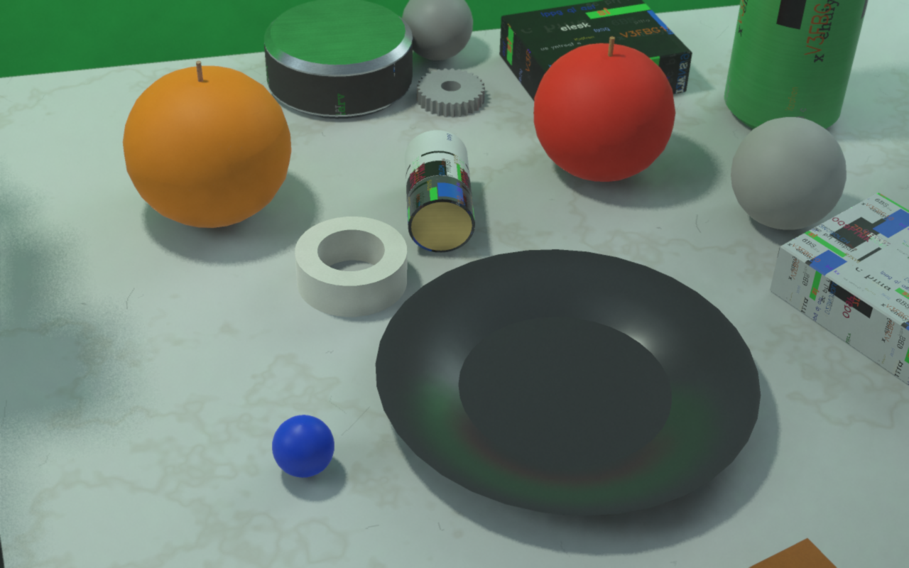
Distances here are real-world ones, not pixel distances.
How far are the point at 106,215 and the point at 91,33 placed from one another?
1.449 feet

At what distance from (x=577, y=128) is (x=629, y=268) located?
0.084 metres

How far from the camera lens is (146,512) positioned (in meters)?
0.529

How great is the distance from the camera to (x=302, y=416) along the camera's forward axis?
0.539 meters

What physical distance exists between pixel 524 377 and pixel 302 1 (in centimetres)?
59.9

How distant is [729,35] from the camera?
2.752ft

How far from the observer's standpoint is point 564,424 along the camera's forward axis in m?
0.567

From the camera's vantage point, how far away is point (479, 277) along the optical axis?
62.6cm

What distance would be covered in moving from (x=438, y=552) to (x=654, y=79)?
11.16 inches

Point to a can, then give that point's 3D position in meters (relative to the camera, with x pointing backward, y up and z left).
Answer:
[339,58], at (-0.737, 0.125, 0.064)

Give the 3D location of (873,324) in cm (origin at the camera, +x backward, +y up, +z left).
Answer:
(-59.8, -1.8, -18.9)

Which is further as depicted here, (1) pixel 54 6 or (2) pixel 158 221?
(1) pixel 54 6

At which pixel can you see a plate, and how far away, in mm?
[567, 382], 587 mm

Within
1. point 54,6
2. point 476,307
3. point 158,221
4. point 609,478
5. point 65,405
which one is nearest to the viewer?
point 609,478

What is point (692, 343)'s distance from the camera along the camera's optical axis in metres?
0.598

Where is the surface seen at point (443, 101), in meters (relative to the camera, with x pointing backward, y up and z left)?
(-0.754, 0.104, 0.006)

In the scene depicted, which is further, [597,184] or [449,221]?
[597,184]

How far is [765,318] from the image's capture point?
62.9cm

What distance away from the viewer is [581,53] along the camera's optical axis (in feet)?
2.246
